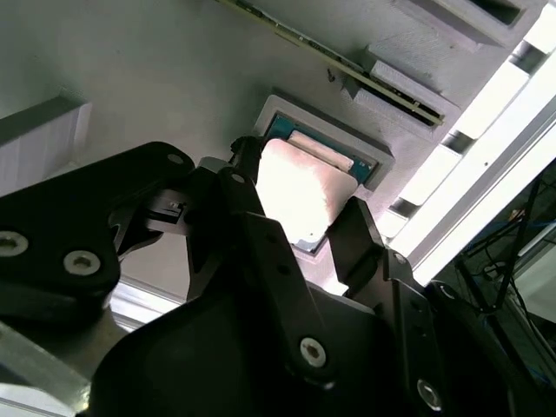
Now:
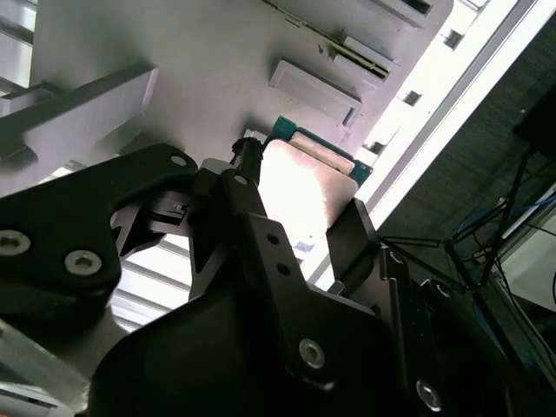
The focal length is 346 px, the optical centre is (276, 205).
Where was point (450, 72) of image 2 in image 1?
[522, 108]
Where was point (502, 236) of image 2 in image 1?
[518, 253]
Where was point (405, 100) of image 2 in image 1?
[450, 144]
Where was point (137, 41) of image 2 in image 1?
[56, 64]
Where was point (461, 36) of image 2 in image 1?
[545, 57]
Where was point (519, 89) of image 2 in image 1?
hidden
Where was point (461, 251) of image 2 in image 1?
[471, 265]
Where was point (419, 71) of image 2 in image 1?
[476, 107]
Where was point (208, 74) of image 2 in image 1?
[165, 111]
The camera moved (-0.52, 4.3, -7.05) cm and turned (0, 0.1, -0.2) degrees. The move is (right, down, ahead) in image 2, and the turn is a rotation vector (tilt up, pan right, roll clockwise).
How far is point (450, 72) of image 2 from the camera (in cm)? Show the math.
Match in image 1: (522, 108)
Lens distortion: small
With the camera's turn undone = (522, 108) rotated by (0, -0.1, 0.2) degrees = (521, 109)
Parallax in x = 521 - 450 = 71 px
Pixels from centre = 521 - 276 = 245 px
Depth = (focal length · move right - pixels from centre · move ahead) / parallax = (346 · (-0.52) - 245 · (-7.05)) / 71 = (-179.92 - (-1727.25)) / 71 = 1547.33 / 71 = 21.8 cm
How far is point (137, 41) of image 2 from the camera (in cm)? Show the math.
Match in image 1: (56, 64)
Lens distortion: small
With the camera's turn undone = (56, 64) rotated by (0, -0.1, 0.2) degrees = (56, 63)
Parallax in x = 56 - 137 = -81 px
Pixels from centre = 56 - 276 = -220 px
Depth = (focal length · move right - pixels from centre · move ahead) / parallax = (346 · (-0.52) - (-220) · (-7.05)) / (-81) = (-179.92 - 1551) / (-81) = -1730.92 / (-81) = 21.4 cm
